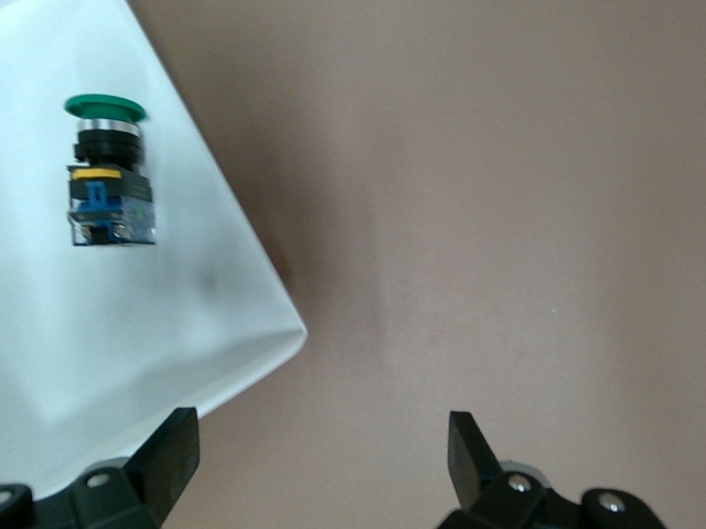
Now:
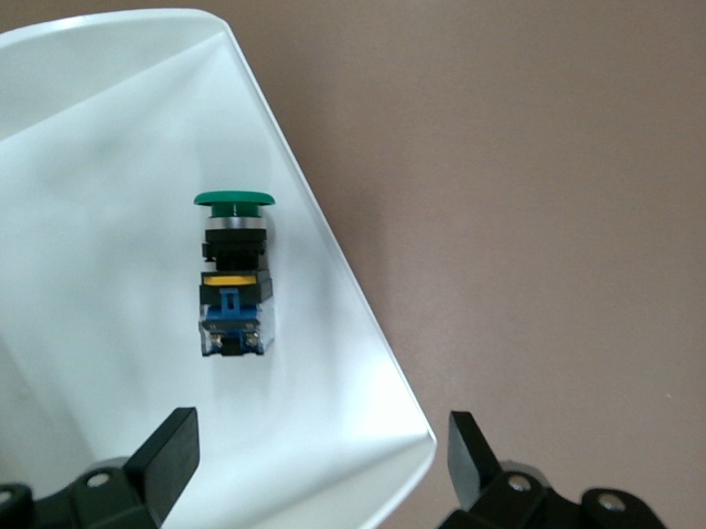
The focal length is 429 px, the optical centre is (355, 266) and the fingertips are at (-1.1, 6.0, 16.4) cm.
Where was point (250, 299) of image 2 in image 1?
[115, 191]
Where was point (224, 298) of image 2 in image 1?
[91, 190]
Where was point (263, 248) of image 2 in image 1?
[134, 153]
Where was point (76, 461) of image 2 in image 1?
out of view
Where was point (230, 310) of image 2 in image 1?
[98, 202]
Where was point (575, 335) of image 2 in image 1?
[466, 257]
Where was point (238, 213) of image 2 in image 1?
[108, 117]
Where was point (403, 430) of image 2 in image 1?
[276, 323]
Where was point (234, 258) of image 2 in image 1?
[102, 156]
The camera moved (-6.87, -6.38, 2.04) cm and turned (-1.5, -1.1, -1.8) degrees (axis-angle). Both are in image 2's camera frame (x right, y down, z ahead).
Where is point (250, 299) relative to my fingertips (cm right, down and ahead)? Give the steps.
In image 1: (115, 191)
Lens distortion: small
Corrected for the turn = (115, 191) rotated by (1.5, 1.1, 1.8) degrees = (127, 173)
Parallax in y = 173 - 299 = -126 px
Pixels from centre = 173 - 266 = -93 px
Depth = (focal length * move down - pixels from centre * move ahead) / parallax = (429 * (-6.38) - (-93) * 2.04) / (-126) = (-2737.02 - (-189.72)) / (-126) = -2547.3 / (-126) = 20.2 cm
Right of the camera = (x - centre x) * depth / focal length = (250 - 355) * 20.2 / 429 = -4.9 cm
Down from the camera = (y - centre y) * depth / focal length = (299 - 266) * 20.2 / 429 = 1.6 cm
From the fingertips = (right, down, depth) - fingertips = (-4.9, 1.6, 20.2) - (-1.1, 6.0, 16.4) = (-3.8, -4.4, 3.8) cm
Between the fingers? no
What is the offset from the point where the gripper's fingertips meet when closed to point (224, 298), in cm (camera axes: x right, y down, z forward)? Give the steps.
In image 1: (91, 190)
Lens distortion: small
Corrected for the turn = (91, 190) rotated by (1.5, 1.1, 1.8) degrees = (104, 171)
Parallax in y = 171 - 298 = -127 px
Pixels from centre = 171 - 266 = -95 px
Depth = (focal length * move down - pixels from centre * move ahead) / parallax = (429 * (-6.38) - (-95) * 2.04) / (-127) = (-2737.02 - (-193.8)) / (-127) = -2543.22 / (-127) = 20.0 cm
Right of the camera = (x - centre x) * depth / focal length = (224 - 355) * 20.0 / 429 = -6.1 cm
Down from the camera = (y - centre y) * depth / focal length = (298 - 266) * 20.0 / 429 = 1.5 cm
From the fingertips = (right, down, depth) - fingertips = (-6.1, 1.5, 20.0) - (-1.1, 6.0, 16.4) = (-5.0, -4.5, 3.6) cm
Between the fingers? no
